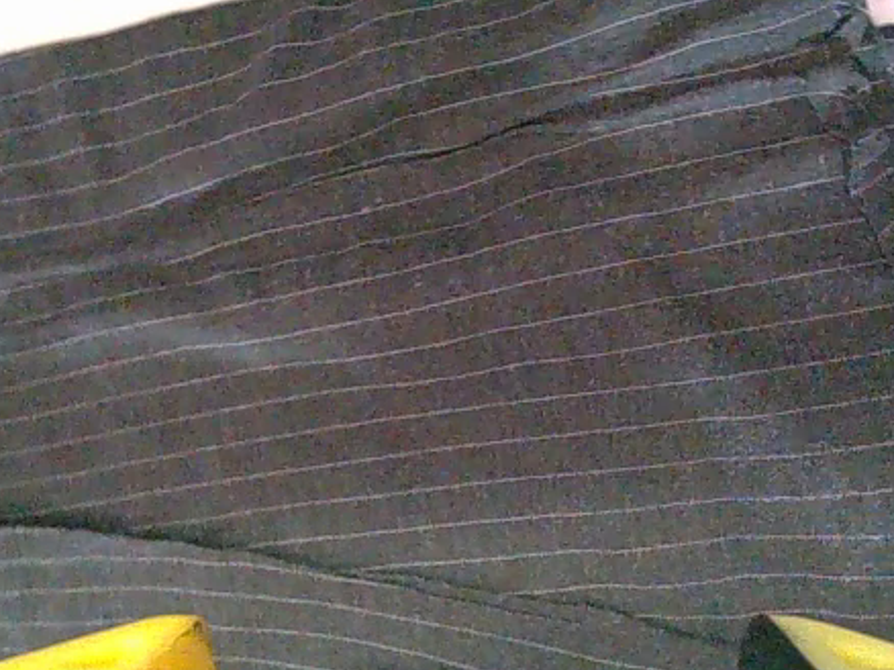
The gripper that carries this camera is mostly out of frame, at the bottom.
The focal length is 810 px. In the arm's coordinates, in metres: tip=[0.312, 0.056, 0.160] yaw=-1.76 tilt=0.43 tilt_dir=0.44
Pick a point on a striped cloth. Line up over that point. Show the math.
Striped cloth: at (488, 313)
Going straight down, the gripper lands at: (608, 426)
Offset right in the image: about -0.035 m
Offset up in the image: about 0.032 m
Image right, in the arm's axes = (cos(yaw), sin(yaw)) = (cos(-1.76), sin(-1.76)) = (-0.188, -0.982)
Image up, in the arm's axes = (-sin(yaw), cos(yaw)) = (0.982, -0.188)
Move = offset right * image right + offset up * image up = -0.035 * (-0.188, -0.982) + 0.032 * (0.982, -0.188) = (0.038, 0.028) m
New position = tip + move = (0.312, 0.056) + (0.038, 0.028) = (0.350, 0.084) m
Length of the move = sqrt(0.038^2 + 0.028^2) = 0.047 m
Already lined up (within 0.02 m)? 0.047 >= 0.02, so no
